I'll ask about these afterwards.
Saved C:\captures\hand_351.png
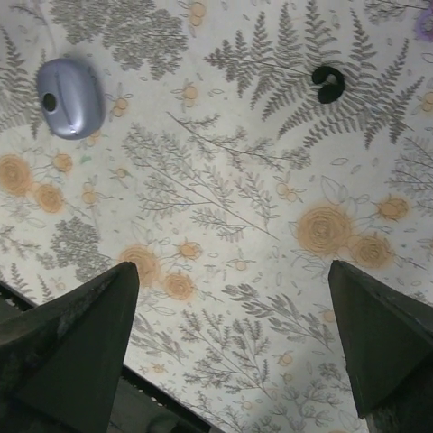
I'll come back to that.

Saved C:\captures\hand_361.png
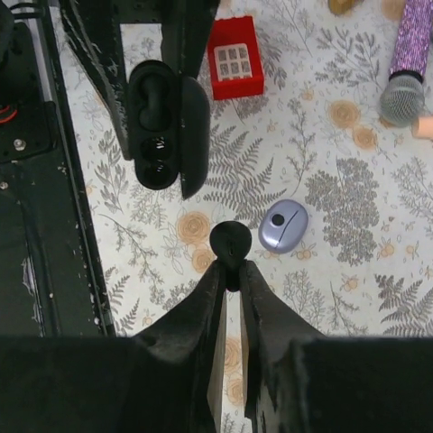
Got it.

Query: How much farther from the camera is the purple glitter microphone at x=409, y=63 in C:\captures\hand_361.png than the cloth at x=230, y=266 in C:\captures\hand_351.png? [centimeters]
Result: 12.0
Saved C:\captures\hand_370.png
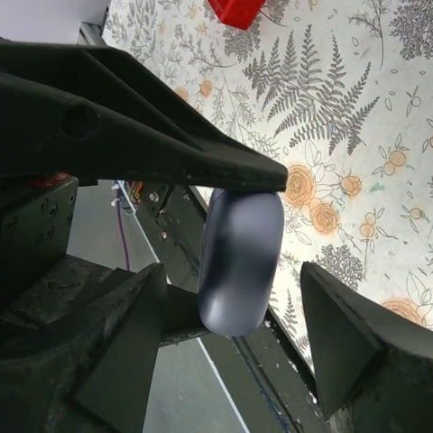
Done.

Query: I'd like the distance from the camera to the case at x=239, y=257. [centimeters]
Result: 13.2
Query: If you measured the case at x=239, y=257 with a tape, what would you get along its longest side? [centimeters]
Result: 5.3
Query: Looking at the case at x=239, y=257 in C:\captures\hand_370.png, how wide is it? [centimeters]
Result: 2.7
